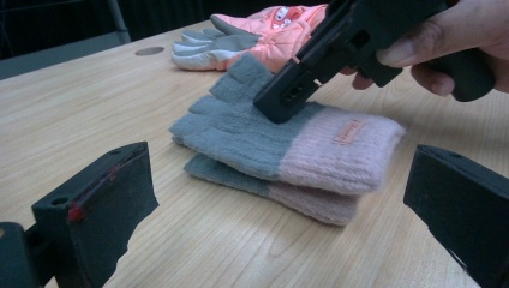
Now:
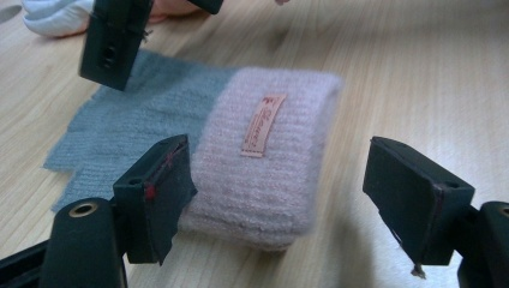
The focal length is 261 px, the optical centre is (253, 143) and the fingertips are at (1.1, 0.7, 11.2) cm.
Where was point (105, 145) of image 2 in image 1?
[220, 124]
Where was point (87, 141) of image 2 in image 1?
[205, 119]
